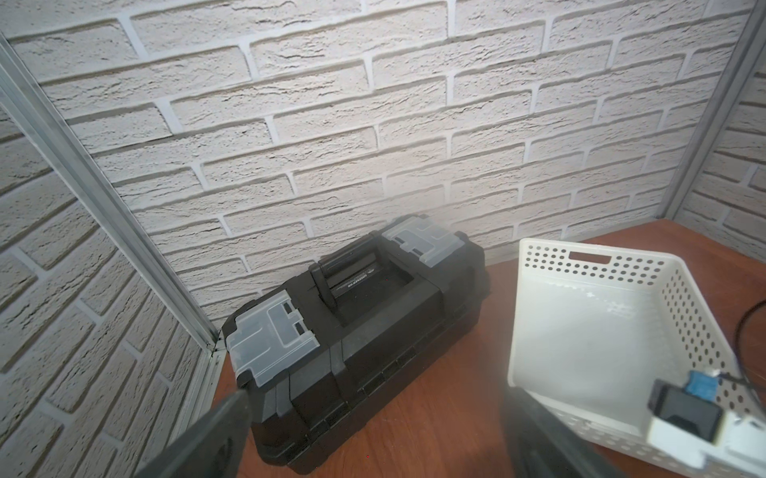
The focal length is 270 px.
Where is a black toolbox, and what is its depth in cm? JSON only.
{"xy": [331, 342], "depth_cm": 35.8}
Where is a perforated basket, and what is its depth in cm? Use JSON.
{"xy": [615, 326], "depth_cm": 48.3}
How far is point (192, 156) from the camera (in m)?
0.452
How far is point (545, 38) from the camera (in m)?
0.459
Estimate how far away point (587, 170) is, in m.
0.611
